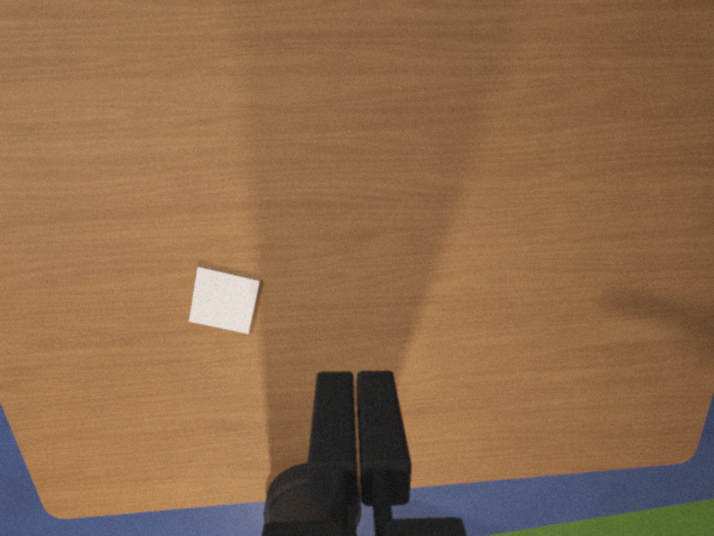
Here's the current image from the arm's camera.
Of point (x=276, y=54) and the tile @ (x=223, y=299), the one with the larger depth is the tile @ (x=223, y=299).
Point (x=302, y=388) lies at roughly 33.9 centimetres from the camera.
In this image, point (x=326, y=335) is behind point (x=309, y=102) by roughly 5.8 centimetres.
